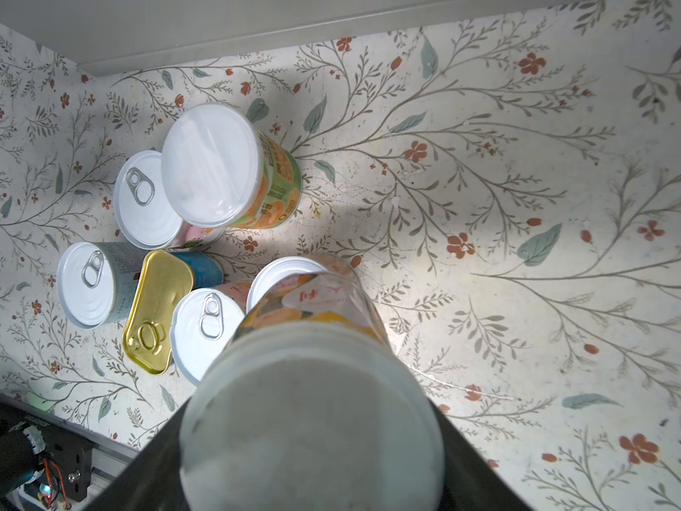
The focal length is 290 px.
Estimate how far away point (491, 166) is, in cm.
20.9
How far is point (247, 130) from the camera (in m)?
0.177
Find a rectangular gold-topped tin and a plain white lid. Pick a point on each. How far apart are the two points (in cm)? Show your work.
Rectangular gold-topped tin: pixel (167, 275), depth ≈ 24.6 cm
Plain white lid: pixel (210, 156), depth ≈ 18.3 cm
Gap in the image plane ≈ 9.6 cm
Depth gap = 24.6 - 18.3 = 6.3 cm
Total distance = sqrt(gap in the image plane^2 + depth gap^2) = sqrt(9.6^2 + 6.3^2) = 11.5 cm
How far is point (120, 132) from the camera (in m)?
0.322
